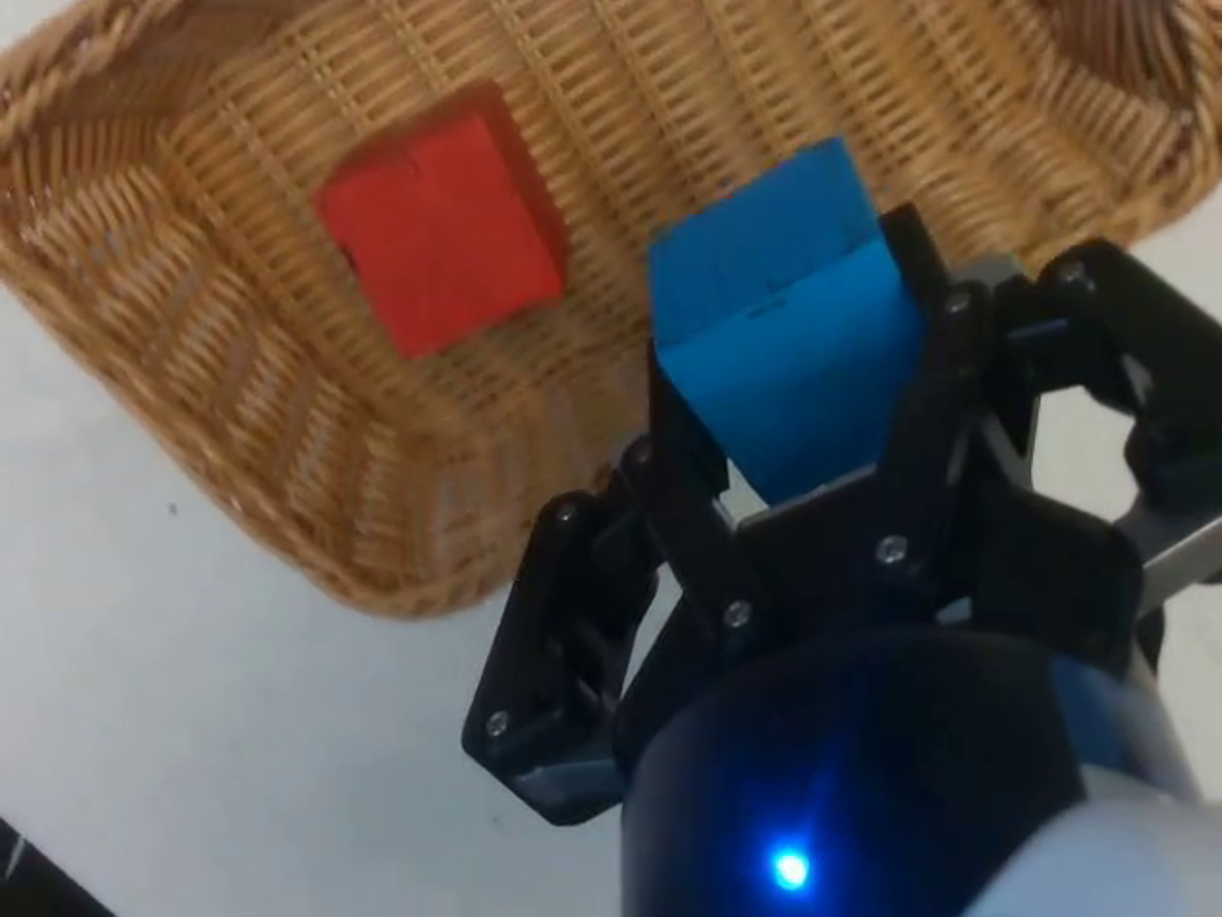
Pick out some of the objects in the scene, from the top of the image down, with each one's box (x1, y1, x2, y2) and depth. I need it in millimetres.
- brown wicker basket: [0, 0, 1220, 617], 342 mm
- red cube: [317, 84, 567, 357], 295 mm

